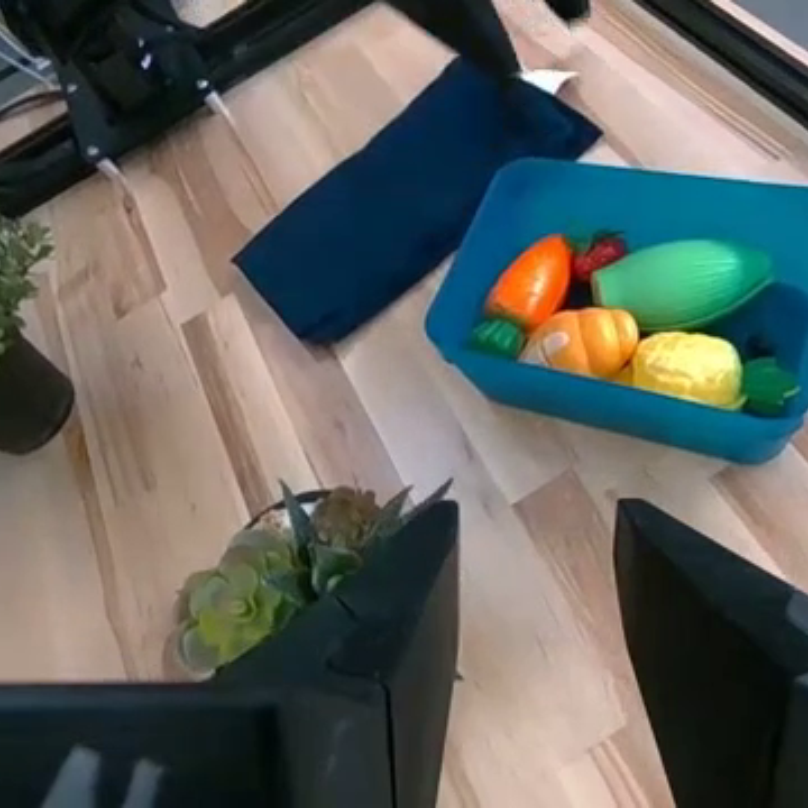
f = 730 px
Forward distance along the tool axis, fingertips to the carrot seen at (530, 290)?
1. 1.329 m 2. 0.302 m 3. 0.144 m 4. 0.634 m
2.
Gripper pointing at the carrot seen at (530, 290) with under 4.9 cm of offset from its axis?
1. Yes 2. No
1.
